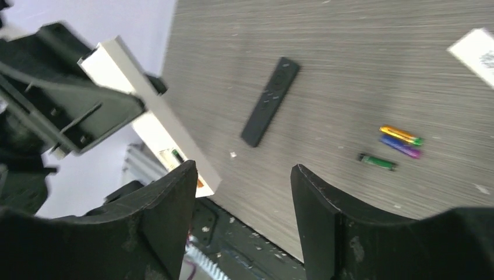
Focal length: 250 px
camera-nearest of the white printed strip seen at (472,49) and the black remote: white printed strip
length estimate for the black remote (cm): 14.8
